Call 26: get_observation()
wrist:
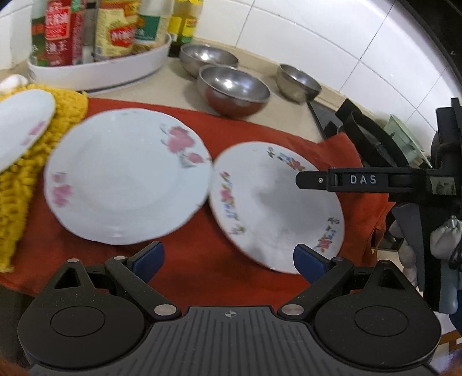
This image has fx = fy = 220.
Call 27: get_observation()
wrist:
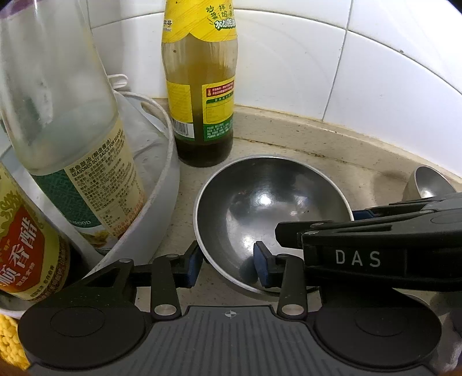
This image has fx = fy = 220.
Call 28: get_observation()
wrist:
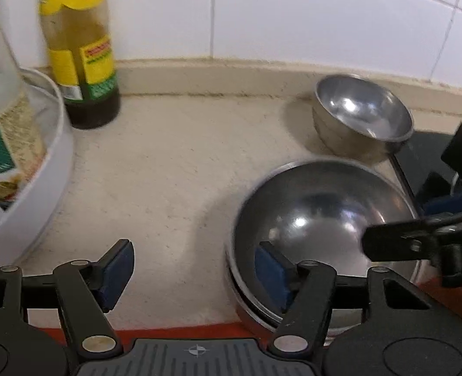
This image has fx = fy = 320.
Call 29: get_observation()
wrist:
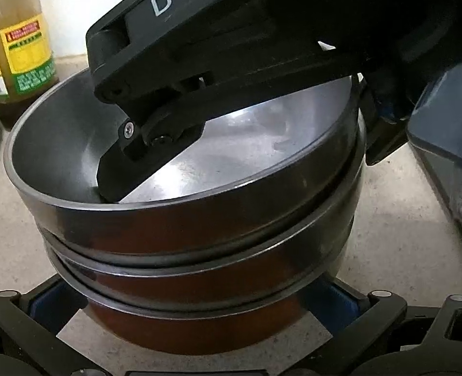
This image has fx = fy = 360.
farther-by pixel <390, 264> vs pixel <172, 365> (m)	0.041
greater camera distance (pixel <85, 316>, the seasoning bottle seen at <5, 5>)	seasoning bottle seen at <5, 5>
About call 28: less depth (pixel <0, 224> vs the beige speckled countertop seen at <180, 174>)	pixel <0, 224>
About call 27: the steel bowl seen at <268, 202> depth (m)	0.175
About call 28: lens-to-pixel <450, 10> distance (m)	0.309
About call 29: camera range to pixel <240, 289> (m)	0.093
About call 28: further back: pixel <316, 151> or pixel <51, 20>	pixel <316, 151>
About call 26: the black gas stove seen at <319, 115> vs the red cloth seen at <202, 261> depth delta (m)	0.261
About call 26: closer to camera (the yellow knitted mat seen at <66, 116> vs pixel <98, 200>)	pixel <98, 200>
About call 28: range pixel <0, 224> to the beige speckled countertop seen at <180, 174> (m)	0.165
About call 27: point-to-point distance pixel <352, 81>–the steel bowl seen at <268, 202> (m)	0.171
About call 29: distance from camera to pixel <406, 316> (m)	0.086
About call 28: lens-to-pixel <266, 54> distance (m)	0.362
